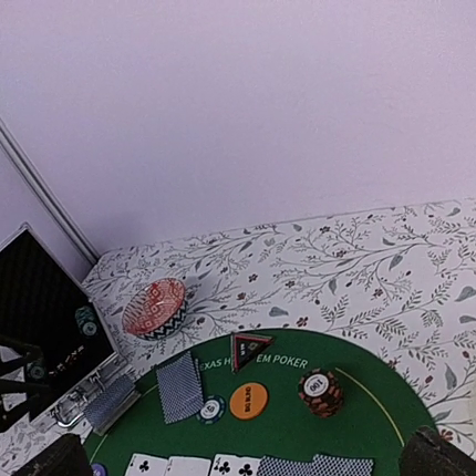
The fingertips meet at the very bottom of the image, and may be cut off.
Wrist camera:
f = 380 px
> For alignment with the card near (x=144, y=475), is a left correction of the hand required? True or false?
True.
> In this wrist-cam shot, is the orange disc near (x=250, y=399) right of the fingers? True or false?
True.
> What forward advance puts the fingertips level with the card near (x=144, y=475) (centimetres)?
19.1 cm.
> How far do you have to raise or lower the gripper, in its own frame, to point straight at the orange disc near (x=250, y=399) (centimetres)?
Down by 24.1 cm.
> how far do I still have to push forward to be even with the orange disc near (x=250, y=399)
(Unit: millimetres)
258 mm.
